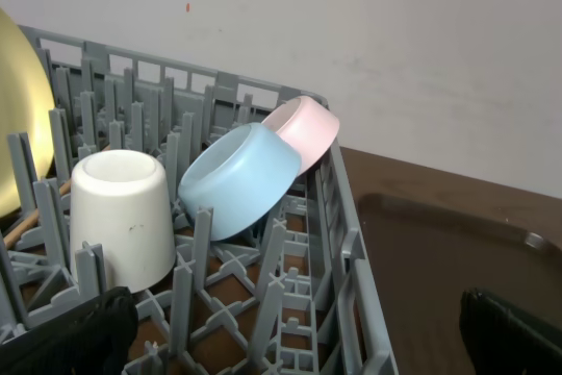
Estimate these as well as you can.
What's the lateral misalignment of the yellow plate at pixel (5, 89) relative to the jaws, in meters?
0.282 left
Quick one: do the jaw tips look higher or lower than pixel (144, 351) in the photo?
higher
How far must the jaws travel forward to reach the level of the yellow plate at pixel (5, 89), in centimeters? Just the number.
26.2
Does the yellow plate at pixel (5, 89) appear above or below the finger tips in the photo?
above
